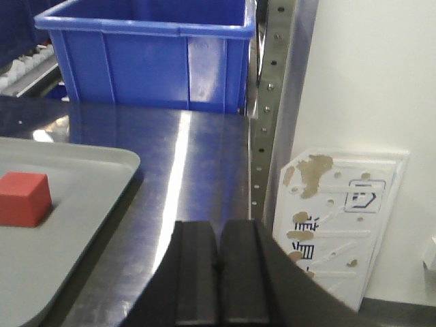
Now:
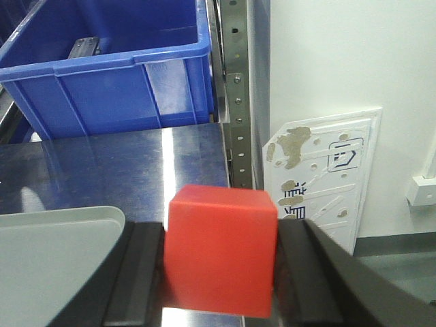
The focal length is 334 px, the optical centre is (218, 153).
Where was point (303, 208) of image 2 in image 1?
[312, 246]
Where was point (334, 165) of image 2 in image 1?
[351, 205]
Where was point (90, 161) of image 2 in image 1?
[114, 120]
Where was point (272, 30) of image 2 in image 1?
[312, 50]
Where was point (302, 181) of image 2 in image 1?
[315, 215]
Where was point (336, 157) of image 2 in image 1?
[354, 197]
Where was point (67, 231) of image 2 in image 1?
[77, 165]
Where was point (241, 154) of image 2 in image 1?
[259, 169]
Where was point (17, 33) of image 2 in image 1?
[73, 0]
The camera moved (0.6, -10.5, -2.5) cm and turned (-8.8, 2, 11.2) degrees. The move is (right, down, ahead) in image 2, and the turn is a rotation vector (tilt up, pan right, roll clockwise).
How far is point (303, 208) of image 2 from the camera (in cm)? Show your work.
Same point in image 1: (312, 246)
Lens distortion: small
With the camera's turn undone = (312, 246) rotated by (8.8, -2, -11.2) degrees = (308, 174)
Parallax in y = 174 - 208 = -34 px
Pixels from centre = 174 - 153 = 21 px
Depth = (focal length * move down - pixels from centre * move ahead) / parallax = (334 * (-10.5) - 21 * (-2.5)) / (-34) = (-3507 - (-52.5)) / (-34) = -3454.5 / (-34) = 101.6 cm
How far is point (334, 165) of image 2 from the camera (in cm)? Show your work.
Same point in image 1: (351, 205)
Lens distortion: small
With the camera's turn undone = (351, 205) rotated by (8.8, -2, -11.2) degrees = (339, 128)
Parallax in y = 128 - 165 = -37 px
Pixels from centre = 128 - 153 = -25 px
Depth = (focal length * move down - pixels from centre * move ahead) / parallax = (334 * (-10.5) - (-25) * (-2.5)) / (-37) = (-3507 - 62.5) / (-37) = -3569.5 / (-37) = 96.5 cm
